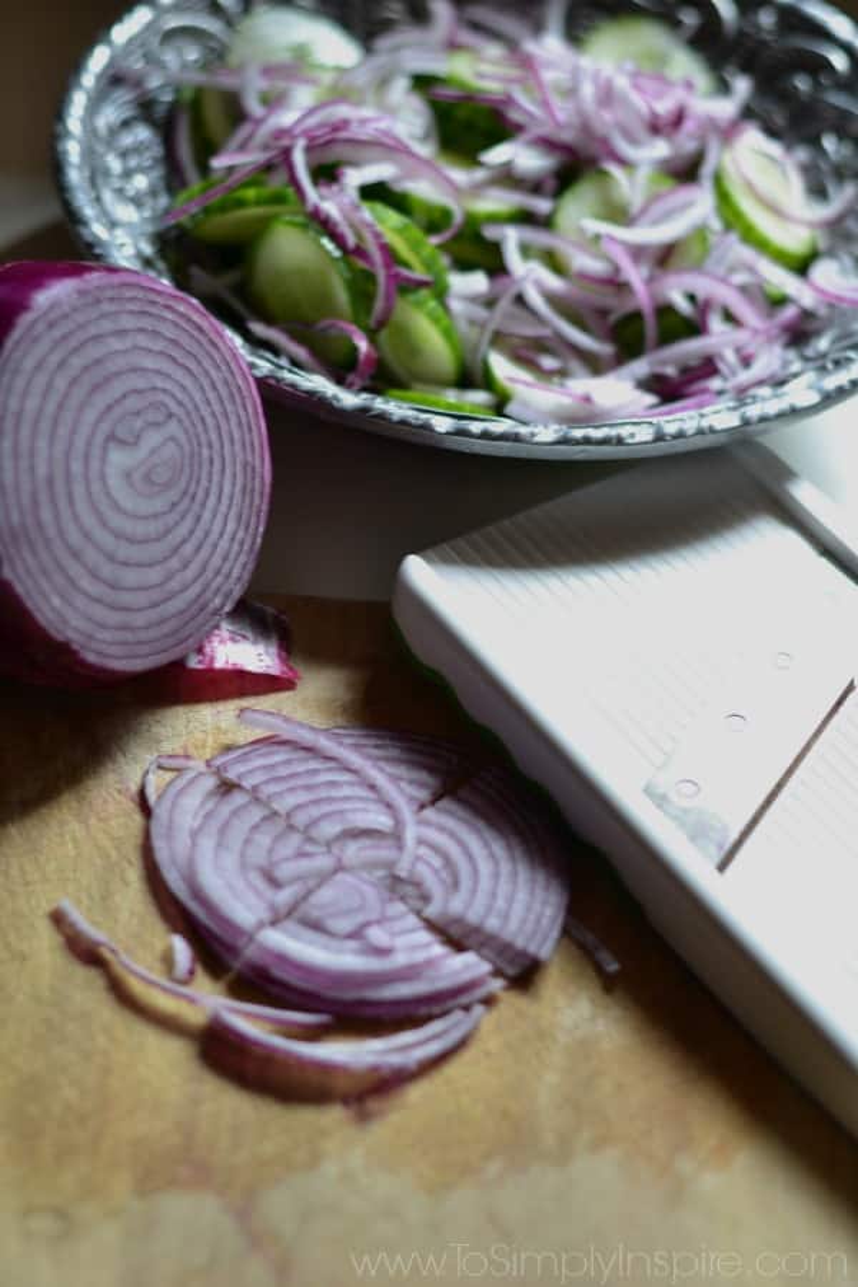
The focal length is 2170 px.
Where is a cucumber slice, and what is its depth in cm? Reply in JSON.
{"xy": [615, 210], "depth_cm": 55.3}
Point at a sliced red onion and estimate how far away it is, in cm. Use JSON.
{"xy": [346, 891], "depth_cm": 44.0}
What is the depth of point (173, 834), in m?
0.45
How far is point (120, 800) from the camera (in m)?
0.46
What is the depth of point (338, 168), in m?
0.53
